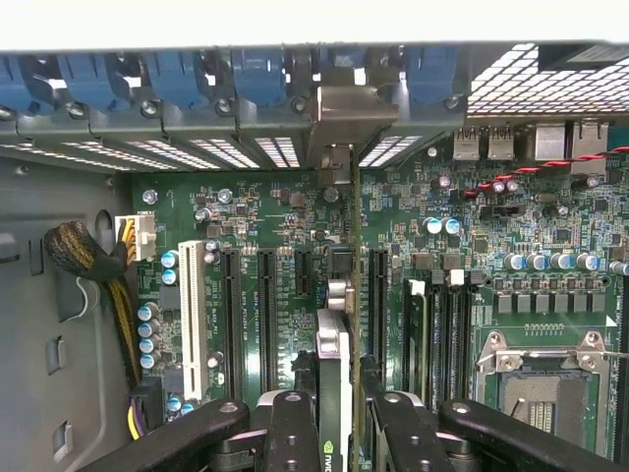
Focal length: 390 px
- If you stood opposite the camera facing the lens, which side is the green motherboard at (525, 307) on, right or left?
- left
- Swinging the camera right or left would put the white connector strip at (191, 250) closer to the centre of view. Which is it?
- left
